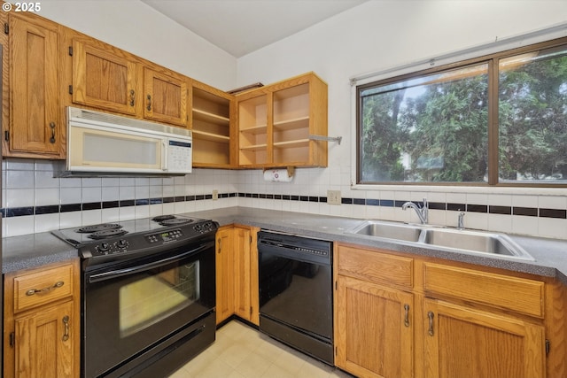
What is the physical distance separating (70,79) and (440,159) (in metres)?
2.51

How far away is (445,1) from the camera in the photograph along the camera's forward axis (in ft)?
5.47

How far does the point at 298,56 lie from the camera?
94.1 inches

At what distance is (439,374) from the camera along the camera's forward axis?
1.22 meters

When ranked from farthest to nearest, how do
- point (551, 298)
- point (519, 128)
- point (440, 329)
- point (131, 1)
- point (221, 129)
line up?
point (221, 129) → point (131, 1) → point (519, 128) → point (440, 329) → point (551, 298)

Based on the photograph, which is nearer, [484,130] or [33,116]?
[33,116]

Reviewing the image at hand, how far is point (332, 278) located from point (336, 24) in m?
2.17

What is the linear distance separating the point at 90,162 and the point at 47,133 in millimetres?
245

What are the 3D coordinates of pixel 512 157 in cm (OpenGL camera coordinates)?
(149, 21, -154)

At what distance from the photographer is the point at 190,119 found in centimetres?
201

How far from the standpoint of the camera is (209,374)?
1.57 m

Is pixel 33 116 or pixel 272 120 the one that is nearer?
pixel 33 116

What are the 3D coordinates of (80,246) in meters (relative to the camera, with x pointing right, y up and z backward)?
(-1.03, -0.29, -1.20)

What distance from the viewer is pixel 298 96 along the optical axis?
2.33 meters

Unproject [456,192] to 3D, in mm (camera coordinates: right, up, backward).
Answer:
(1204, -25, -1645)

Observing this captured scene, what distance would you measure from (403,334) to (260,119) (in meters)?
2.27

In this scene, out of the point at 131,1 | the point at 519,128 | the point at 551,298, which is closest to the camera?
the point at 551,298

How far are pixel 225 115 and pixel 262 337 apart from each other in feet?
7.15

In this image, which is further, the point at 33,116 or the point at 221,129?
the point at 221,129

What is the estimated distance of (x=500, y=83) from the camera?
156 cm

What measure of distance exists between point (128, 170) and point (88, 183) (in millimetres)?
404

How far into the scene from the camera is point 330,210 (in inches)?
86.0

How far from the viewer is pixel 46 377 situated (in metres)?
1.11
